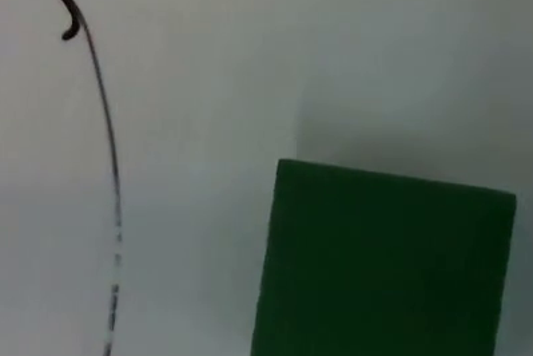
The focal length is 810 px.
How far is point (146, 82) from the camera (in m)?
0.218
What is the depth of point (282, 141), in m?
0.217
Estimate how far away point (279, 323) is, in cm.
16.6
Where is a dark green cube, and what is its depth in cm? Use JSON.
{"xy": [386, 267], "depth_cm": 16.6}
